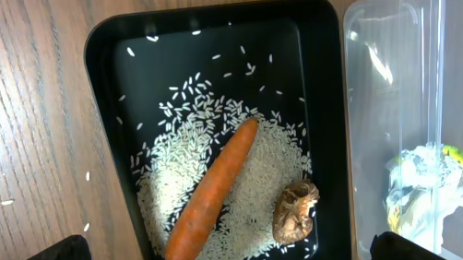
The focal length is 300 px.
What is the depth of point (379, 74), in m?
0.309
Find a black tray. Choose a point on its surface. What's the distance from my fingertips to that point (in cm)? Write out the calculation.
Where the fingertips would meet: pixel (228, 249), depth ≈ 9.5 cm
Black tray: pixel (110, 97), depth ≈ 21.0 cm
Forward = object depth - fingertip depth = 21.0 - 9.5 = 11.5 cm
Right of the fingertips ≈ -8.4 cm
Down from the fingertips ≈ -6.6 cm
Straight-line distance = √(forward² + right² + down²) = √(11.5² + (-8.4)² + (-6.6)²) = 15.7 cm
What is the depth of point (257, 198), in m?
0.278
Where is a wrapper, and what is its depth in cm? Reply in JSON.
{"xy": [433, 184], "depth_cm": 31.8}
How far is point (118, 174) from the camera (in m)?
0.206
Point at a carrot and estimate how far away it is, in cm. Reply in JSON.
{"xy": [210, 191], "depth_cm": 23.6}
